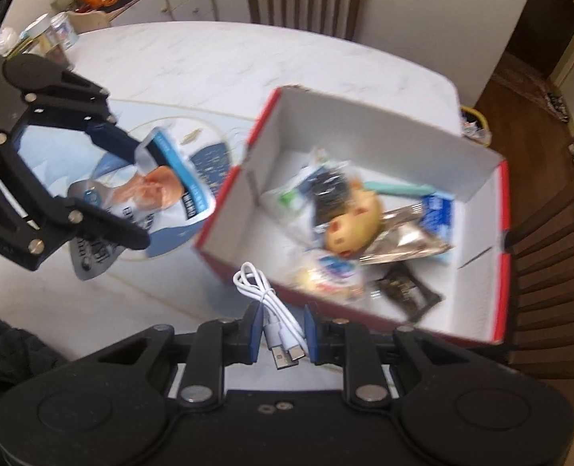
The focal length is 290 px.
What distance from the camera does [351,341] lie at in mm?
82

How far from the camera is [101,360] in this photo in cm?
6.4

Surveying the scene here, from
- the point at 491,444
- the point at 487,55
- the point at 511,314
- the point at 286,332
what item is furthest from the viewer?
the point at 487,55

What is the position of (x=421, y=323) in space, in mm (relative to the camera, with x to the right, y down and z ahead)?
(145, 97, 285)

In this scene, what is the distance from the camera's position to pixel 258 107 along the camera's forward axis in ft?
1.439

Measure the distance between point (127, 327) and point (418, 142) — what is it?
410 millimetres

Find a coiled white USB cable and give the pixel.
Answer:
(262, 291)

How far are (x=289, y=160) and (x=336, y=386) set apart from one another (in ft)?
0.914

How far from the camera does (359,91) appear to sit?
0.441 metres

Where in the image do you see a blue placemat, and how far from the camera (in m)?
(212, 158), 0.404 m

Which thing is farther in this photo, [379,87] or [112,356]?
[379,87]

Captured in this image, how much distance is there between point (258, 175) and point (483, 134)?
3.562 feet

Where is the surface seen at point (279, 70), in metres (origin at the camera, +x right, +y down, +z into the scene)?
(-0.013, -0.290, 0.472)

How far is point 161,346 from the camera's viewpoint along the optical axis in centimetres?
7.4

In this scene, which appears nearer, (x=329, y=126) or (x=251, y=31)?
(x=329, y=126)

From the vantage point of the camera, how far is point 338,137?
0.353 metres

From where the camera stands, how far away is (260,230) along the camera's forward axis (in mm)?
325

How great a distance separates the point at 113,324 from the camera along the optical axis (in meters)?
0.320

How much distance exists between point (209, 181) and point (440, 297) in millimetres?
323

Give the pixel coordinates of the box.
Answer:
(372, 126)
